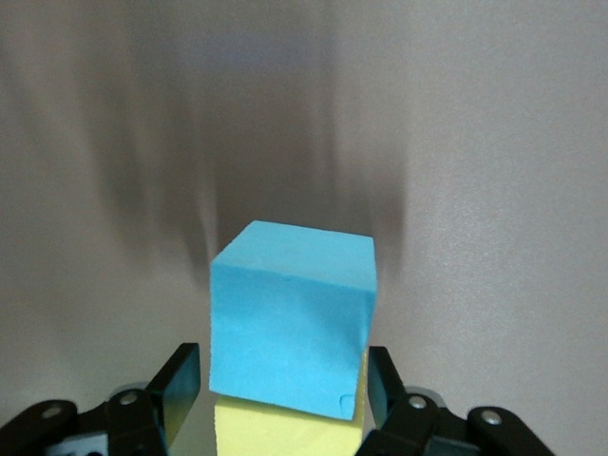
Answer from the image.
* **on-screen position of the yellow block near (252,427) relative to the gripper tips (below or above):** Below
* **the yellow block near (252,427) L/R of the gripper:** Left
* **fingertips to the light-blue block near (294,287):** 5.7 centimetres
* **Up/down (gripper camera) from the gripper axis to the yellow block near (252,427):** Down
